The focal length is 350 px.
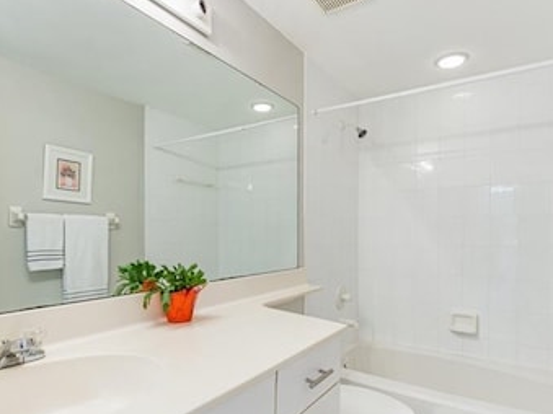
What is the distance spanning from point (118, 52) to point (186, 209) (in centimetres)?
57

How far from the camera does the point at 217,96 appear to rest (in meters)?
1.54

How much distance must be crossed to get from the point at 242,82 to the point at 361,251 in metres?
1.55

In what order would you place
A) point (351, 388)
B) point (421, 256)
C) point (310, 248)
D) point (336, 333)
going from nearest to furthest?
point (336, 333) → point (351, 388) → point (310, 248) → point (421, 256)

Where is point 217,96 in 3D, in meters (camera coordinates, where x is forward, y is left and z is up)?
(1.54, 0.24, 0.45)

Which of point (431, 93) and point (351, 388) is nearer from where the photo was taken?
point (351, 388)

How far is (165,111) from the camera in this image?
132 centimetres

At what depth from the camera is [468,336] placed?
2.20 m

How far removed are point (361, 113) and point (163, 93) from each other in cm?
172

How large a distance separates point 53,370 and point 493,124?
2543 mm

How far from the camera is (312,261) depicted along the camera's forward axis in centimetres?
203

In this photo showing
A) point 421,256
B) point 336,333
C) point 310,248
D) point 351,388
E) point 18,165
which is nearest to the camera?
point 18,165

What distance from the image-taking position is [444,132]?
2404 millimetres

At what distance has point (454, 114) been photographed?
238 centimetres

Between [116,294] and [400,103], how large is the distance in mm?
2248

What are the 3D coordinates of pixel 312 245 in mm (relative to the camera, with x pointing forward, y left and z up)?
(2039, -214, -235)

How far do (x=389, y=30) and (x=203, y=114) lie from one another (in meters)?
1.05

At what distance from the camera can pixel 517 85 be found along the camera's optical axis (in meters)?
2.20

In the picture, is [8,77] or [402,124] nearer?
[8,77]

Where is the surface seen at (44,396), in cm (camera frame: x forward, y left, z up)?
(78, 53, -44)

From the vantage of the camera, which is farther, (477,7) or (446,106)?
(446,106)

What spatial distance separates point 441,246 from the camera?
92.6 inches

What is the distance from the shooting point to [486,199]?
2.23 meters
